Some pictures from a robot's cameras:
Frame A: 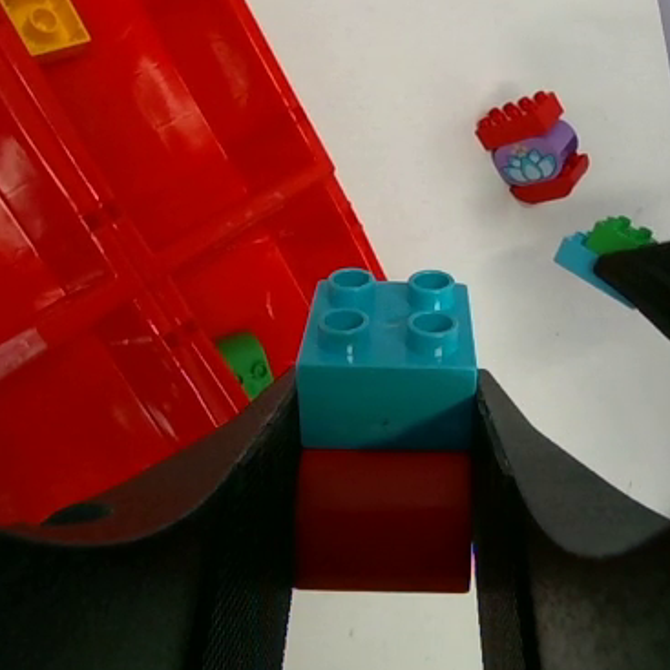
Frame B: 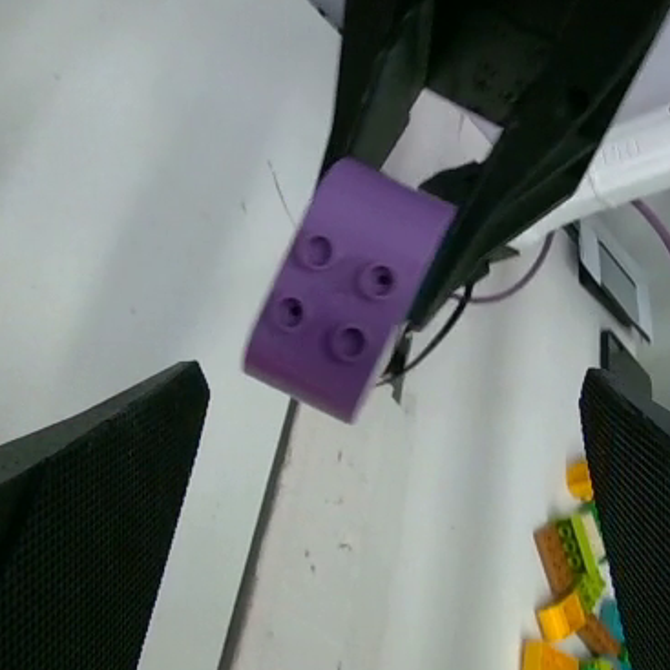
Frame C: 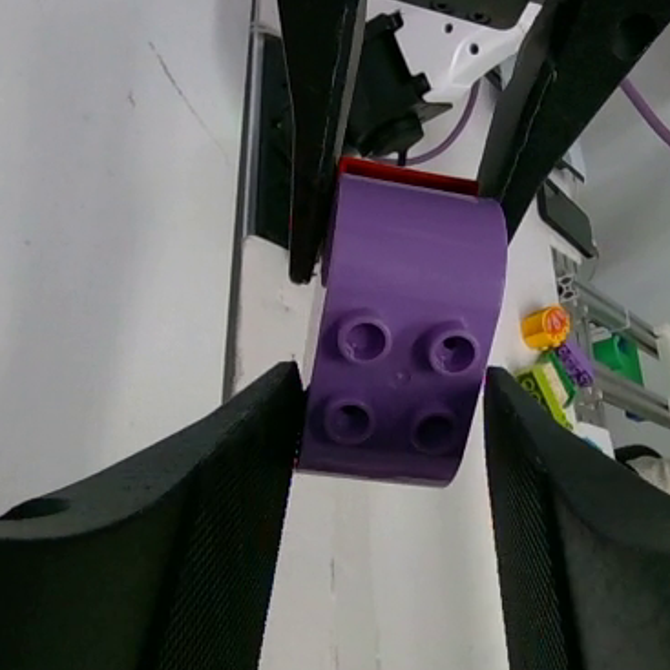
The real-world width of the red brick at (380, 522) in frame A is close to 29 mm.
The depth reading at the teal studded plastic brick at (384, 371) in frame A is 121 mm.
